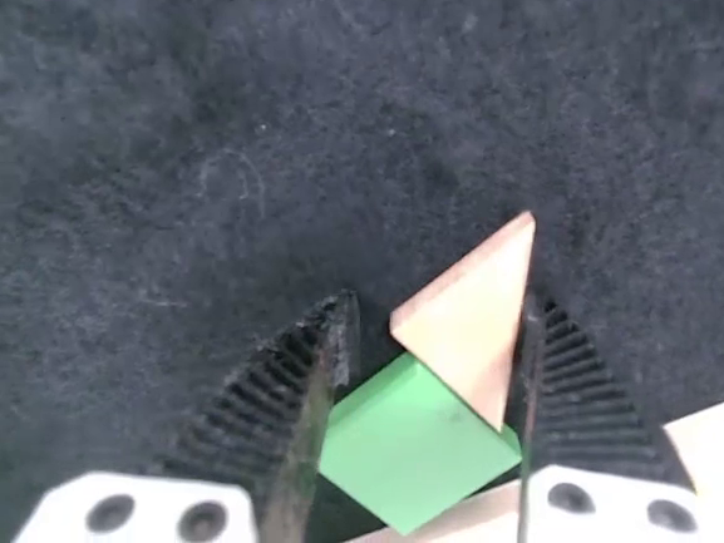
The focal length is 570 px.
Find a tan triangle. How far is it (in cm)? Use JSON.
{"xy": [471, 311], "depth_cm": 11.8}
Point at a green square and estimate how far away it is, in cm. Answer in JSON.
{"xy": [409, 443], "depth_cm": 12.7}
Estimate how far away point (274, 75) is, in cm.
10.3
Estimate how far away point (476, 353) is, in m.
0.121
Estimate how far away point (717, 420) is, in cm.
13.4
